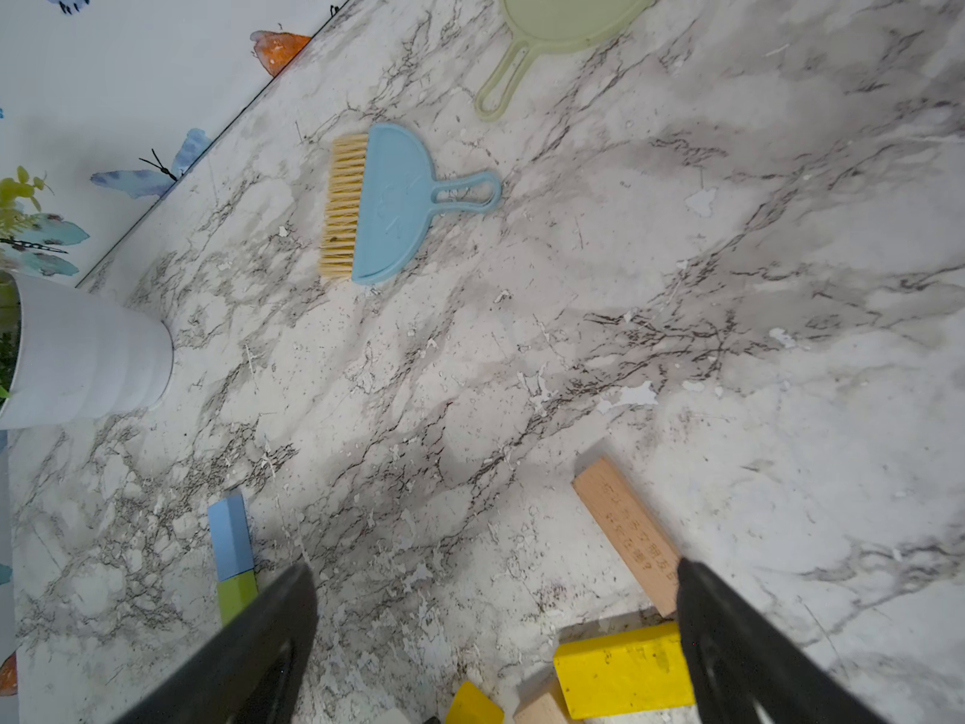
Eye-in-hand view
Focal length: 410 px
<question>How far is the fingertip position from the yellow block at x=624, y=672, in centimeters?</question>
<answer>~17.0 centimeters</answer>
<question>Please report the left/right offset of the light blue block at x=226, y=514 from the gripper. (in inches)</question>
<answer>Left 8.8 inches</answer>
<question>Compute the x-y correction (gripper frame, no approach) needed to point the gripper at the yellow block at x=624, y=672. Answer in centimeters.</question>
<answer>Right 7.2 centimeters, then down 14.2 centimeters</answer>
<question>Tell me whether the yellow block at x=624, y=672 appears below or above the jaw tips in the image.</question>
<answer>Below</answer>
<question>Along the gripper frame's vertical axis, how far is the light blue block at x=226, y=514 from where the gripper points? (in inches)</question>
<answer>Down 7.0 inches</answer>
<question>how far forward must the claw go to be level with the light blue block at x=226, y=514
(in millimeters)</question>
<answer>~190 millimeters</answer>
